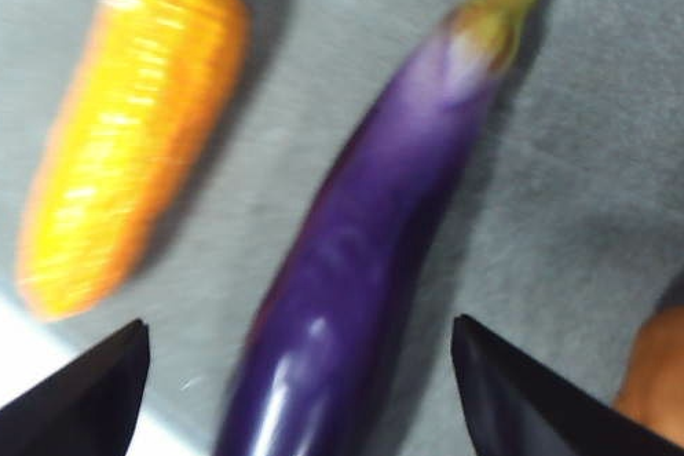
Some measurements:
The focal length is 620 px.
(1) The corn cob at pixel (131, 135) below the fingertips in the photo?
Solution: No.
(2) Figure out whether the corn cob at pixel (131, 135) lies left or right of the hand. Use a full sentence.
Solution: The lateral correction needed for the corn cob at pixel (131, 135) is to the left.
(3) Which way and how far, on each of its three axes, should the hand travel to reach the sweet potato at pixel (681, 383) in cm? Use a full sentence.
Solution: Relative to the jaws and in their own frame, the sweet potato at pixel (681, 383) is 8.0 centimeters right, 1.4 centimeters down and 0.3 centimeters forward.
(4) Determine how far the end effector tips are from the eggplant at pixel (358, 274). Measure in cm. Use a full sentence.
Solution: Measured from the fingertips, the eggplant at pixel (358, 274) is 4.9 centimeters away.
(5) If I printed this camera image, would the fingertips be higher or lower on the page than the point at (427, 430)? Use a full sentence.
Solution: The fingertips are higher in the camera image.
